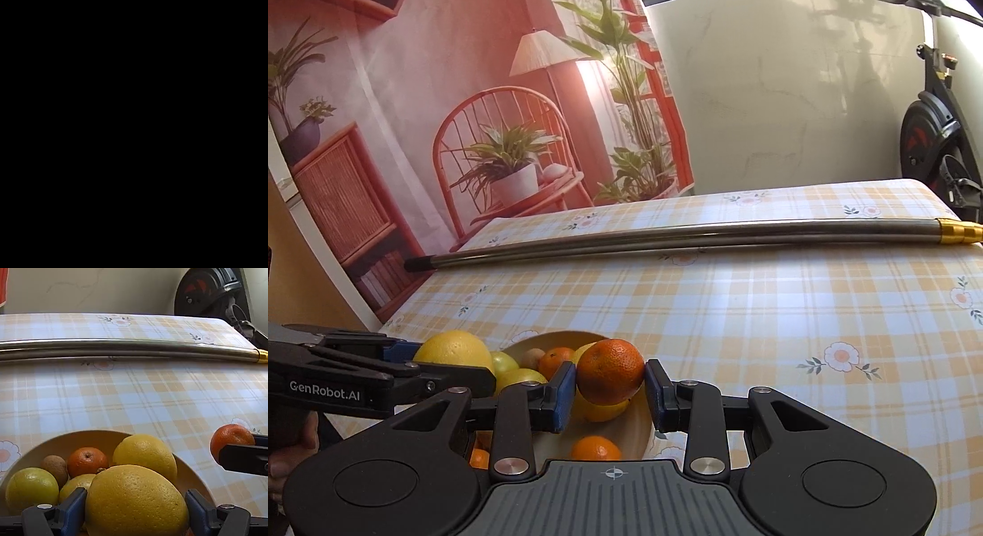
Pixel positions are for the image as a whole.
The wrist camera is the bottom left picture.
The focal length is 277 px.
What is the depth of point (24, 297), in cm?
123.2
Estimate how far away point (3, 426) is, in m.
0.28
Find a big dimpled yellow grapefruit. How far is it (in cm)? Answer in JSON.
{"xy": [136, 516], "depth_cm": 11.1}
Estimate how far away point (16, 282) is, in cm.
115.4
